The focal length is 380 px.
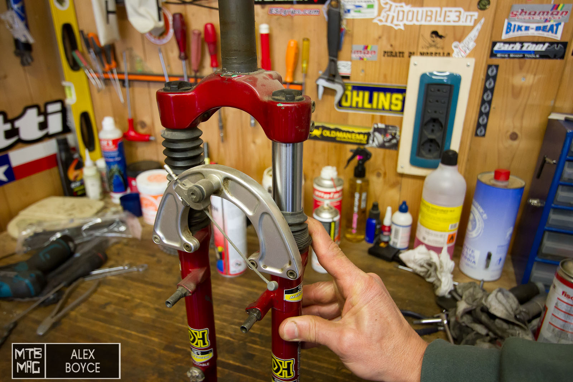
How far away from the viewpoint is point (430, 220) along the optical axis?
0.91 m

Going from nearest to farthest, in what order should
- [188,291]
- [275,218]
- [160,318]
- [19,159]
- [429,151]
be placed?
[275,218] → [188,291] → [160,318] → [429,151] → [19,159]

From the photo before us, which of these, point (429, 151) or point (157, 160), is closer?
point (429, 151)

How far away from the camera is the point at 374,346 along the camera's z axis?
0.49 meters

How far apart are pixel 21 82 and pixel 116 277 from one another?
66cm

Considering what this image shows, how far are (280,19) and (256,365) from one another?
2.65 ft

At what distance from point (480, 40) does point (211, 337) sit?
82 centimetres

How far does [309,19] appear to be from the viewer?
0.94m

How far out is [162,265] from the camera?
3.15ft

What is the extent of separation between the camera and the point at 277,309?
0.50m

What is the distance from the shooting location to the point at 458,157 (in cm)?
94

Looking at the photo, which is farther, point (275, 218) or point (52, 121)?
point (52, 121)

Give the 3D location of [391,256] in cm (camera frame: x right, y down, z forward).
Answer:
(27, 17, 96)

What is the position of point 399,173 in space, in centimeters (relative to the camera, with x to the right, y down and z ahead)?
(30, -5, 101)

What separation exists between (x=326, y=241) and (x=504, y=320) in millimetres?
430

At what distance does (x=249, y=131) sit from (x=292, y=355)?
73 centimetres

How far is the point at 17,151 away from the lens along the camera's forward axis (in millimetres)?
1109

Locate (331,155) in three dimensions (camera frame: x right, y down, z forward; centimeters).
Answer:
(13, -10, 106)

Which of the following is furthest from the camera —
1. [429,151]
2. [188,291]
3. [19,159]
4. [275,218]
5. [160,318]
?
[19,159]

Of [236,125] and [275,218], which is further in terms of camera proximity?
[236,125]

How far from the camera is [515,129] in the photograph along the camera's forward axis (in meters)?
0.88

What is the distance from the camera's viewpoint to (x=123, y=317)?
2.59 ft

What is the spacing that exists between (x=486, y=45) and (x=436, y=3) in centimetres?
14
